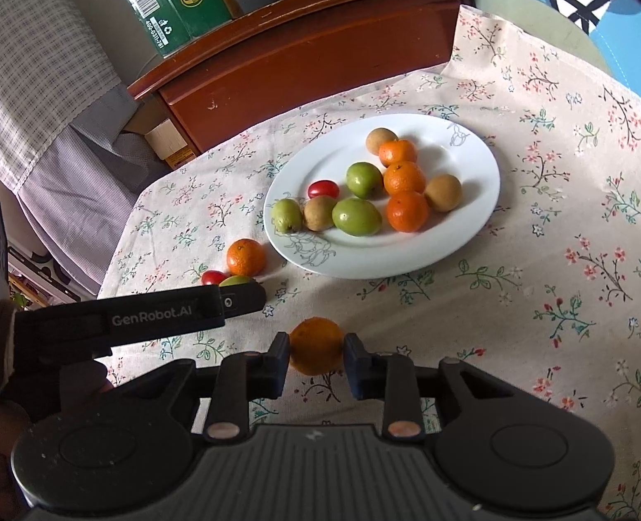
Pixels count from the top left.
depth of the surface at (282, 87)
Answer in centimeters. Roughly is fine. approx. 37cm
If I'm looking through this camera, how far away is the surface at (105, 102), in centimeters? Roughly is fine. approx. 47cm
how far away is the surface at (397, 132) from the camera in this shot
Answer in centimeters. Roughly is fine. approx. 29cm
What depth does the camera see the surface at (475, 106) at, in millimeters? approx. 276mm
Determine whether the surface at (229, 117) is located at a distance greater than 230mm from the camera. yes
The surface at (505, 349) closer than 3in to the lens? no
